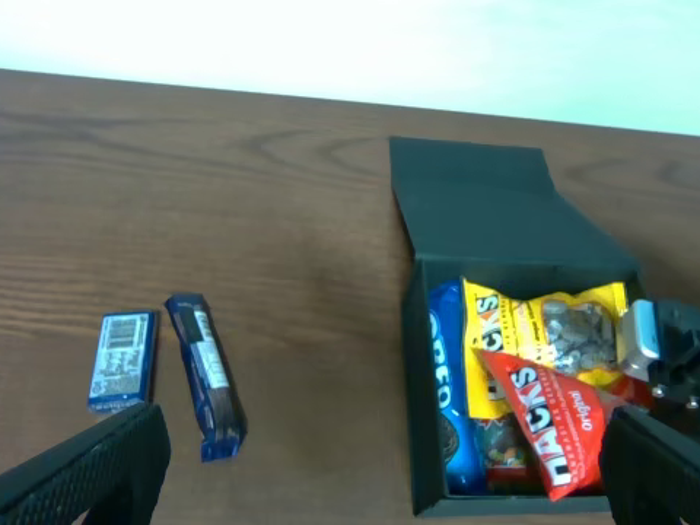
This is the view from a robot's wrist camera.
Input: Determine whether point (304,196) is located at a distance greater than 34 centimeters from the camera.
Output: Yes
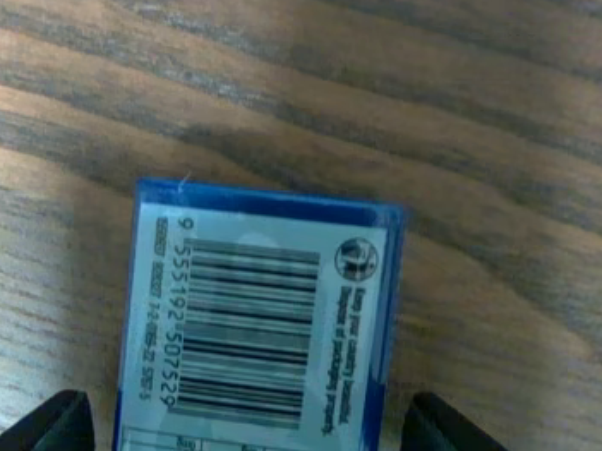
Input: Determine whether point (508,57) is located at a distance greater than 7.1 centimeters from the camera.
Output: Yes
